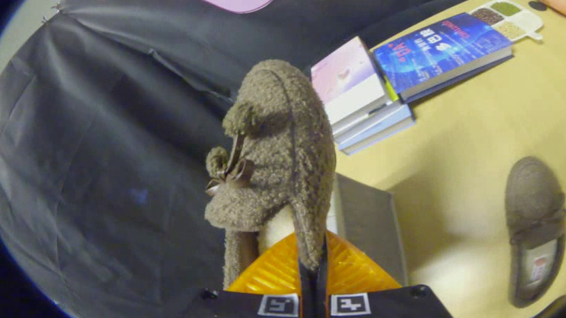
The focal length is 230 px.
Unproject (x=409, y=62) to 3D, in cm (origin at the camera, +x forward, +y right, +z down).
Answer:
(35.9, 24.2, -21.7)

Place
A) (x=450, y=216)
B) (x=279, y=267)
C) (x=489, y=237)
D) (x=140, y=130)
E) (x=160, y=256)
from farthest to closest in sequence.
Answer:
(x=140, y=130) > (x=160, y=256) > (x=450, y=216) > (x=489, y=237) > (x=279, y=267)

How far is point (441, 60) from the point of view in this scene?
0.307 meters

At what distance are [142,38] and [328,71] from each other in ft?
2.796

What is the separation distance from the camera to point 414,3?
1.463 feet

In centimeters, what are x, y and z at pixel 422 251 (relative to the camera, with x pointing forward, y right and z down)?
(29.1, 21.7, 17.9)

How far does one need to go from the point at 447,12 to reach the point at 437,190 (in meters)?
0.557

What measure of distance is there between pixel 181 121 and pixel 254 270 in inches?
34.16

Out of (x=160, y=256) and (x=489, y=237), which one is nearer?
(x=489, y=237)

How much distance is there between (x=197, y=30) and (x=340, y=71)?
620mm

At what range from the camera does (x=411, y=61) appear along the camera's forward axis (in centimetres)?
35.5

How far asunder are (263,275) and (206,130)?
876mm

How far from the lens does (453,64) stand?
285 mm

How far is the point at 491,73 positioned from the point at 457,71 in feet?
0.254

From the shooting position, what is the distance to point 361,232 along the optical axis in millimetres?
246

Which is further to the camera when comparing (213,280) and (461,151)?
(213,280)

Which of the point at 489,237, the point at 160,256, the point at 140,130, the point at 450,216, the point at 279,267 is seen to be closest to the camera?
the point at 279,267

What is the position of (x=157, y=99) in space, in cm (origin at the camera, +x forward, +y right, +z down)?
(79.5, -51.6, -26.1)

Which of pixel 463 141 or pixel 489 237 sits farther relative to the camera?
pixel 463 141

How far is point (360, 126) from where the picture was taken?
417mm

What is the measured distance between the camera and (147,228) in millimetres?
609

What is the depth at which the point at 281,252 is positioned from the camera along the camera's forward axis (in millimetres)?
111

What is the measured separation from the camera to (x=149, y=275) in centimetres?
53.4
